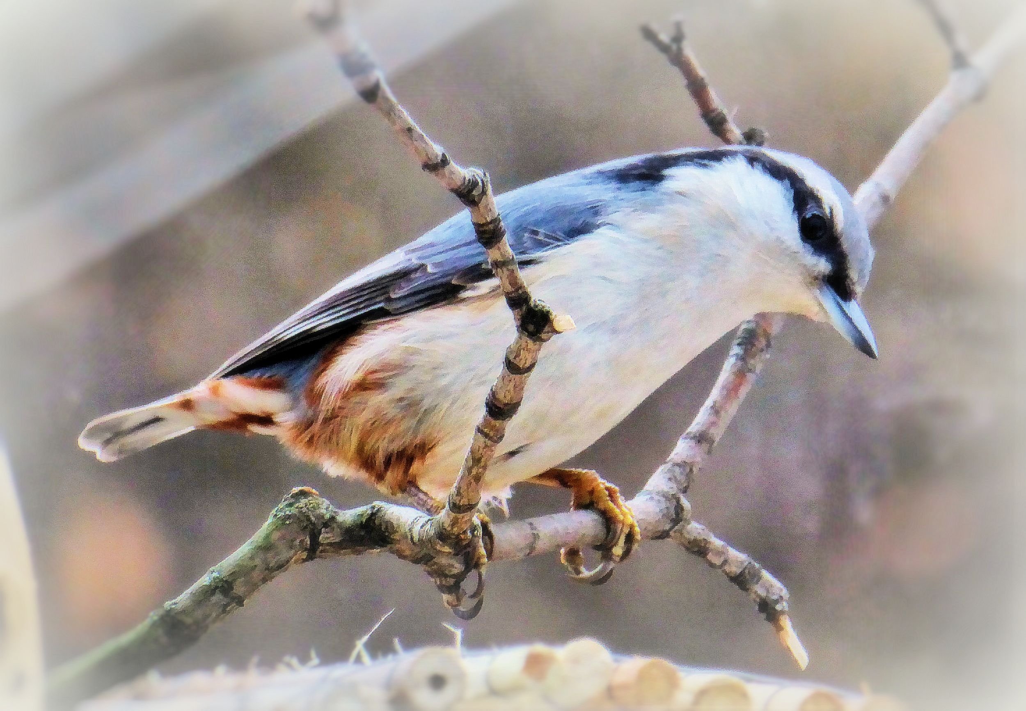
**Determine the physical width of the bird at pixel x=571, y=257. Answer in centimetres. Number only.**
5.8

